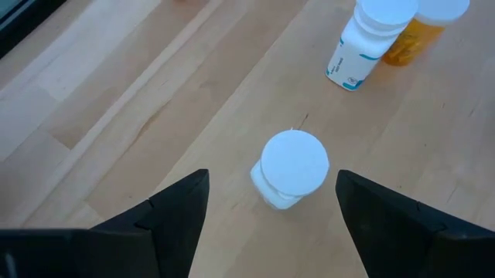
[request] If the robot picked up the orange bottle seen at (438, 11), which way would it have to carry it in the image to reach the white cap seen at (295, 162), down or up?
[reply] Down.
[request] Is it true that advancing the gripper 0.07m would make its fingertips undershoot the white cap seen at (295, 162)?
[reply] Nope.
[request] On the image's horizontal axis, does the orange bottle seen at (438, 11) fall left or right of the white cap seen at (295, 162)?
[reply] Right.
[request] From the white bottle seen at (382, 16), is the gripper toward the right or left edge of the image?
[reply] Left.
[request] The white bottle seen at (382, 16) doesn't move. Which direction in the frame, up or down, does the white cap seen at (295, 162) have to travel to reach it?
[reply] Up.
